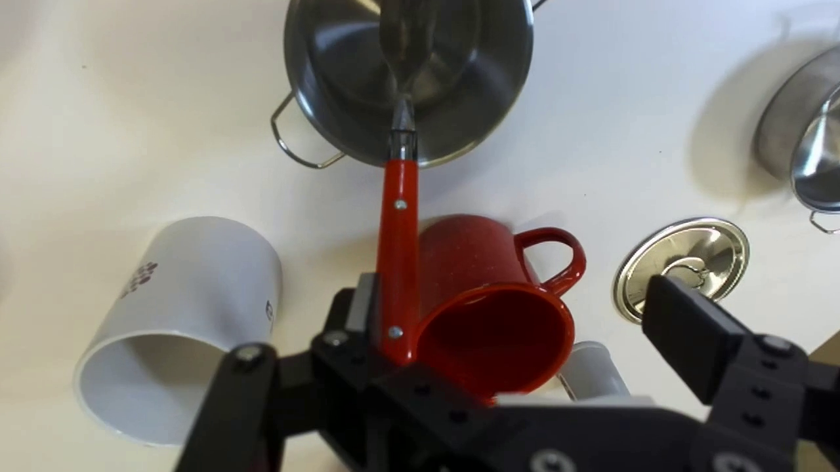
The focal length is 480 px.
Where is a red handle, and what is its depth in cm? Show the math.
Position in the image: (398, 254)
Endpoints: (376, 262), (418, 261)
Apparent span = √((418 - 376)² + (262 - 261)²) = 42 px
True span ≈ 1.5 cm
Depth = focal length · true span / apparent span = 480 · 1.5 / 42 = 17.1 cm
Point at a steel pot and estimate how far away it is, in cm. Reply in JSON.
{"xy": [470, 79], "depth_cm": 21.0}
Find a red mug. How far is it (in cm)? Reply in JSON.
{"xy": [494, 332], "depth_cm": 31.2}
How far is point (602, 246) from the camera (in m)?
0.331
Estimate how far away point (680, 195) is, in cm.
31.6
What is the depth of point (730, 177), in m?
0.314
